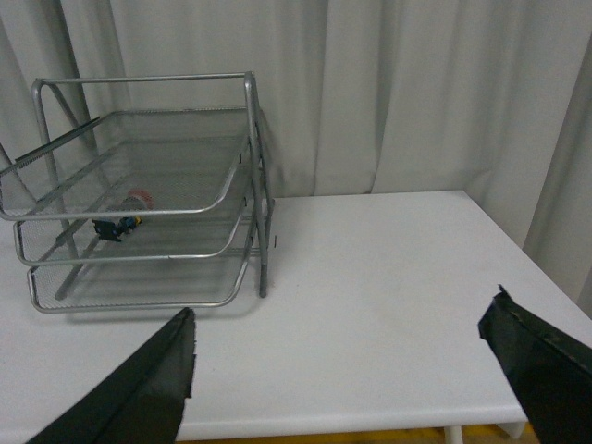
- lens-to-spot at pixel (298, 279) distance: 53 cm
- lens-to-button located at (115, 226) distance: 45 cm
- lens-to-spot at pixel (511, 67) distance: 61 cm
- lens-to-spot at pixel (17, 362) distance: 42 cm
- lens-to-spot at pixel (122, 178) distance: 57 cm
